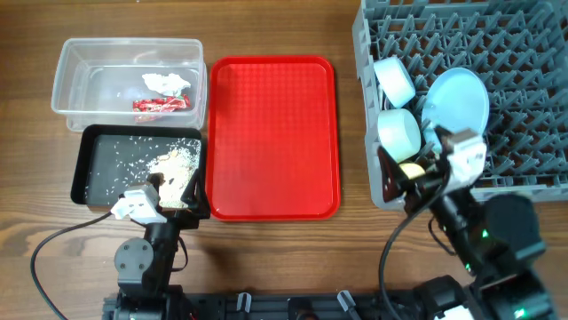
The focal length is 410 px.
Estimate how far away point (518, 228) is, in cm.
43.0
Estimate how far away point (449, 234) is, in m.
0.527
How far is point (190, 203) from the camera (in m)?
0.683
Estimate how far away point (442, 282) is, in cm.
70.9
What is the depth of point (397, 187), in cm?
53.2
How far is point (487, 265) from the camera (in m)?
0.481
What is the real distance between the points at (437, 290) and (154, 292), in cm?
46.8
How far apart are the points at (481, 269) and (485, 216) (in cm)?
9.8
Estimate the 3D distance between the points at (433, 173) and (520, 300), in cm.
17.7
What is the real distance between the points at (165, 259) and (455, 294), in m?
0.490
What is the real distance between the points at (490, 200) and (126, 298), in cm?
54.4
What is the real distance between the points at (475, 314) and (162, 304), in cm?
44.0
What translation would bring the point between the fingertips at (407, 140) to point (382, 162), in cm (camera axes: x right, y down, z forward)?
-4.2, 3.3, -1.5
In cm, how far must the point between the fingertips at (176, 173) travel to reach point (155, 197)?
6.4
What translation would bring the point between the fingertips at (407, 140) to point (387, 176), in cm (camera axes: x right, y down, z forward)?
-3.5, 5.4, -1.8
